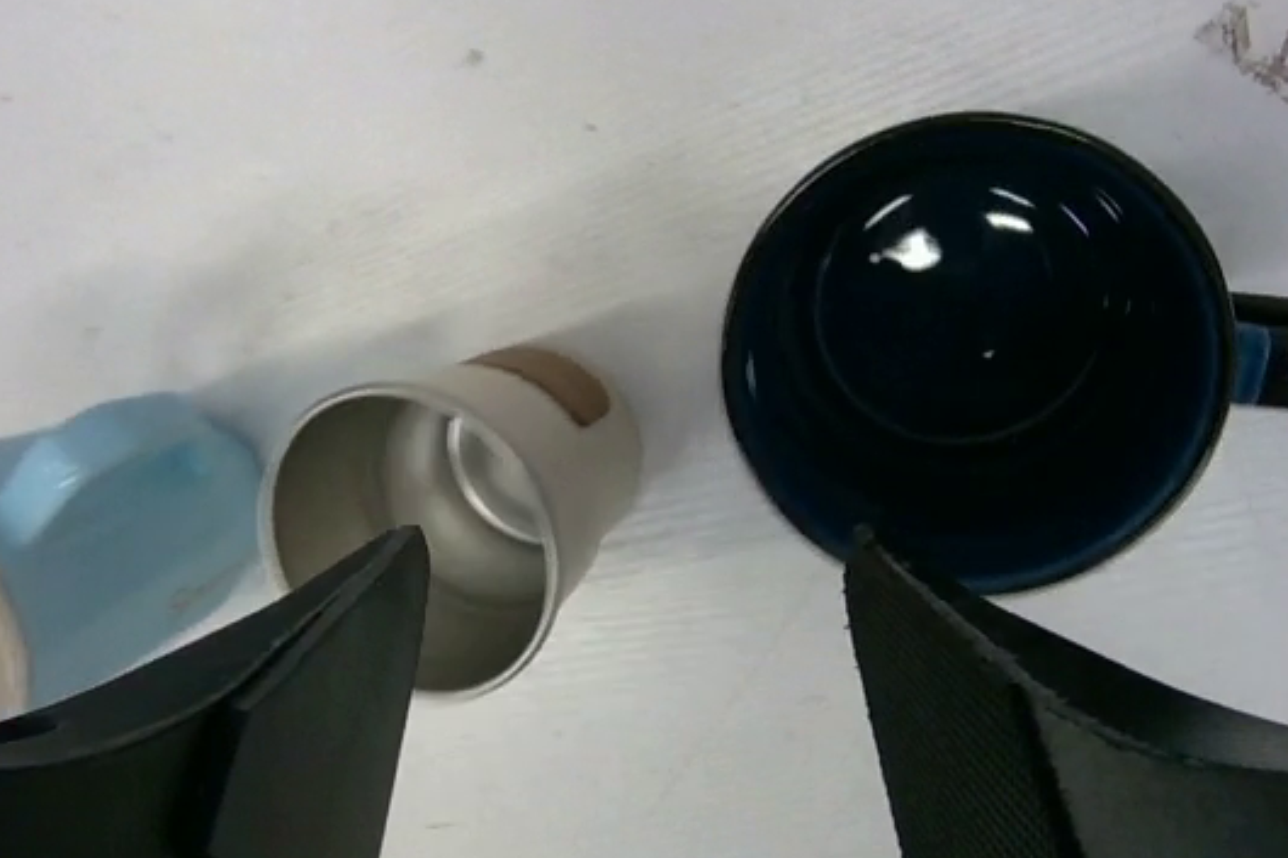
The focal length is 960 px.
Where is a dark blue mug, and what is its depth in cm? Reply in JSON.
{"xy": [990, 343], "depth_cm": 21.9}
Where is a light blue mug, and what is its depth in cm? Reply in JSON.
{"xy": [23, 567], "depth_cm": 22.8}
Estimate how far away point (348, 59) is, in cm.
28.5
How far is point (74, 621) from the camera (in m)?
0.239
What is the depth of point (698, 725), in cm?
30.9
